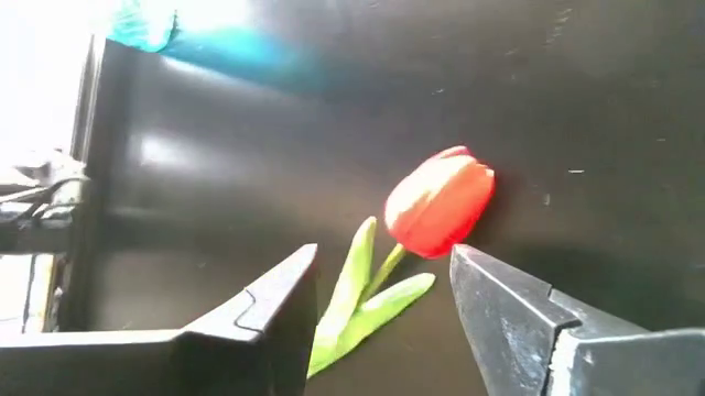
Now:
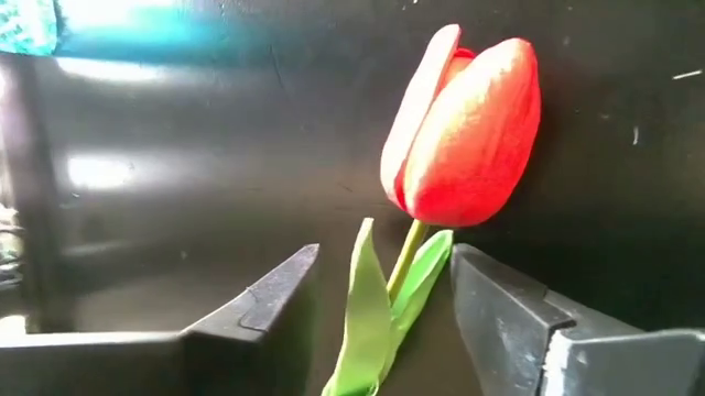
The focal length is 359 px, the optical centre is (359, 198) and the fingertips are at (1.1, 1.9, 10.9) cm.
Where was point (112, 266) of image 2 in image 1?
[149, 231]
